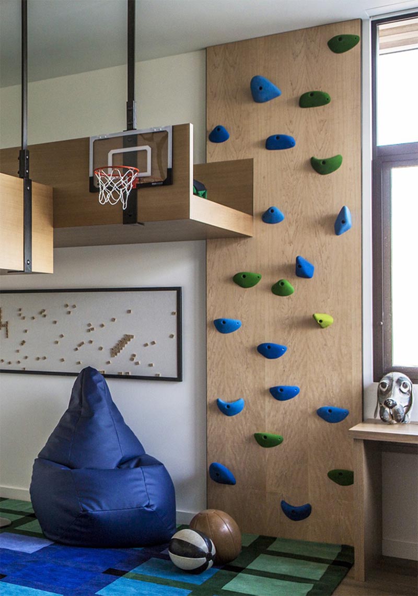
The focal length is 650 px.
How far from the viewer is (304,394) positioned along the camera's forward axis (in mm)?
3830

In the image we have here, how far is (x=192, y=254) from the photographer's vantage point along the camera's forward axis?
4188 mm

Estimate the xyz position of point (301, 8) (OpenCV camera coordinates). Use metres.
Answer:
(0.52, -1.62, 3.62)

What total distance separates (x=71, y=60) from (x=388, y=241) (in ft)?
8.04

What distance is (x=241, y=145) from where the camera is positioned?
404 centimetres

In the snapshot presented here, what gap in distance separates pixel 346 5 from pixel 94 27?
1496mm

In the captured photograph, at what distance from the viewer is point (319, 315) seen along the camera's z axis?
12.3 ft

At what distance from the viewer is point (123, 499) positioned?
3695 mm

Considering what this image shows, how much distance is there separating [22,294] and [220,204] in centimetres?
183

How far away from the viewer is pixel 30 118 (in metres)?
4.80

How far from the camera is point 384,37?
3.82 metres

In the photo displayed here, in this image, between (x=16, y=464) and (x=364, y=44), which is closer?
(x=364, y=44)

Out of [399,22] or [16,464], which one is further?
[16,464]

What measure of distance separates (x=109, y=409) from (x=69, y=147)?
166cm

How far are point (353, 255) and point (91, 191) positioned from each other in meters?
1.52

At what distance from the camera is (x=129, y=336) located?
436 centimetres

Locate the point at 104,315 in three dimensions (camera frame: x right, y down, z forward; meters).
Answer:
(-0.72, 0.12, 4.45)

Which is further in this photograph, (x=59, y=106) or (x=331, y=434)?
(x=59, y=106)

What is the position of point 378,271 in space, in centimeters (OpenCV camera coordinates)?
(97, -15, 371)

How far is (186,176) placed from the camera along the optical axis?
3.09m

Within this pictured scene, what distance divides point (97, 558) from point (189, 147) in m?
2.23
